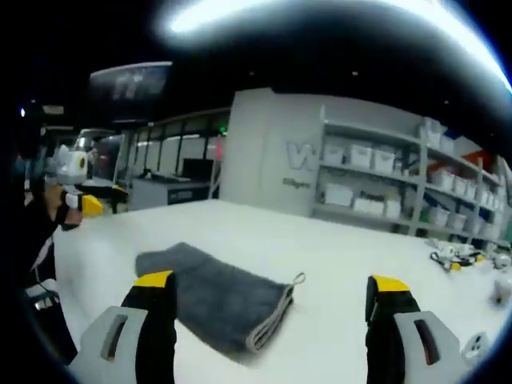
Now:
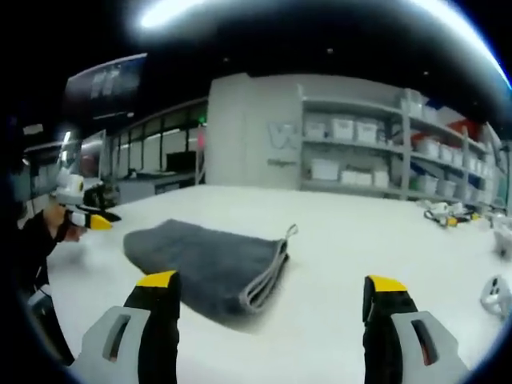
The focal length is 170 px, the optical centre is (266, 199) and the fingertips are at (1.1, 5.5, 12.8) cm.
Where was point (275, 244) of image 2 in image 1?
[282, 288]
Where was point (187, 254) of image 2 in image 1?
[198, 287]
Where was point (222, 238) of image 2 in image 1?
[232, 274]
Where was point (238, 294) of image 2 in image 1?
[245, 339]
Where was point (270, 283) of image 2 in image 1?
[273, 326]
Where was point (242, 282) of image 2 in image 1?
[248, 324]
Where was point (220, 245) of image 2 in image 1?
[229, 281]
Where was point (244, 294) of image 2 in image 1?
[250, 338]
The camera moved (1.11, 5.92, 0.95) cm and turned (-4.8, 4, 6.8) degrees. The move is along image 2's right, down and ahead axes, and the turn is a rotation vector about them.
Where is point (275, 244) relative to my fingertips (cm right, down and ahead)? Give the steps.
Same point in image 1: (282, 288)
Lens distortion: too large to triangulate
Depth ≈ 30.0 cm
Right of the camera ≈ 1.6 cm
Down from the camera ≈ 8.1 cm
Offset = (right, down, depth) - fingertips = (1.6, 8.1, 30.0) - (1.1, 5.5, 12.8) = (0.5, 2.6, 17.2) cm
Between the fingers? no
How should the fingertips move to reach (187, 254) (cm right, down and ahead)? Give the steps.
Same point in image 1: (198, 287)
Lens distortion: too large to triangulate
Depth ≈ 26.0 cm
Right of the camera ≈ -13.6 cm
Down from the camera ≈ 9.6 cm
Offset = (right, down, depth) - fingertips = (-13.6, 9.6, 26.0) - (1.1, 5.5, 12.8) = (-14.7, 4.1, 13.2) cm
Between the fingers? no
